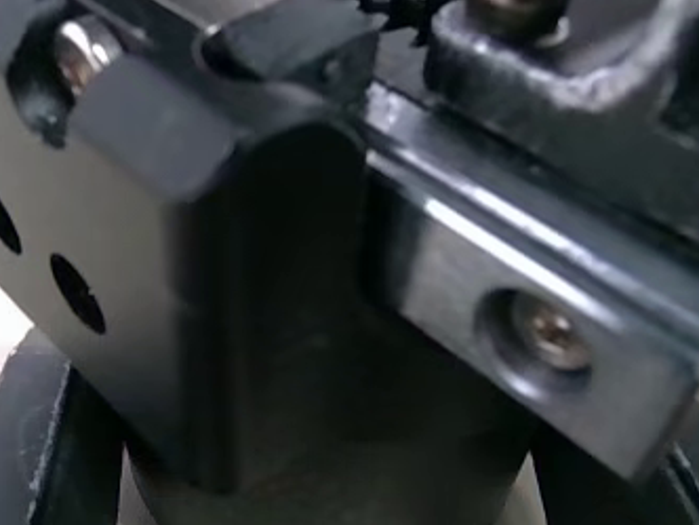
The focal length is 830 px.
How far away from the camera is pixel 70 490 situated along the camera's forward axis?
63mm

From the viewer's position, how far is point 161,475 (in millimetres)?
76

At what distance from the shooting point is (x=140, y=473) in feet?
0.27

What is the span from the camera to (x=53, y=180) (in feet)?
0.17

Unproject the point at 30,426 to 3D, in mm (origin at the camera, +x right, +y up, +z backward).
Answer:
(-25, -13, -63)

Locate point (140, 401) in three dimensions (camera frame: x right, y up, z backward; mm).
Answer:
(-15, -10, -56)

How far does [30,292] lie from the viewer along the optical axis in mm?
60

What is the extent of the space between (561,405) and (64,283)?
34mm

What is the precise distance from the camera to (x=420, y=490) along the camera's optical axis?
0.07 metres

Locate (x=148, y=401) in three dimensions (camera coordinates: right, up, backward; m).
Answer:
(-0.014, -0.009, -0.055)

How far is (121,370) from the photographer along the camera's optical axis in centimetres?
5.6

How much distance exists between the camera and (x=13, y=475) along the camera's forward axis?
0.06m

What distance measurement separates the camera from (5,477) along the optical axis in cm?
5.9
